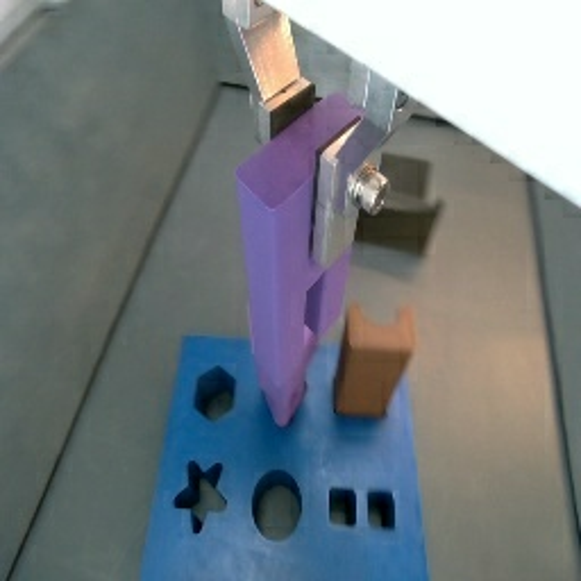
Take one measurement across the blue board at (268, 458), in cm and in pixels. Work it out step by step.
Actual size: about 22.6 cm
Edges: (162, 458), (414, 458)
Size in pixels = 414 - 162 = 252 px
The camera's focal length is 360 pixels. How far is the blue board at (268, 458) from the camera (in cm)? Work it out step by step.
Depth = focal length * actual size / size in pixels = 360 * 22.6 / 252 = 32.3 cm
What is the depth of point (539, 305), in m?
0.441
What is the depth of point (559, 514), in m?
0.340
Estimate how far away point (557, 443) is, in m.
0.369
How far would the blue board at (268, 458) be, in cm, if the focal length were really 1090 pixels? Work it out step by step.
Depth = focal length * actual size / size in pixels = 1090 * 22.6 / 252 = 97.8 cm
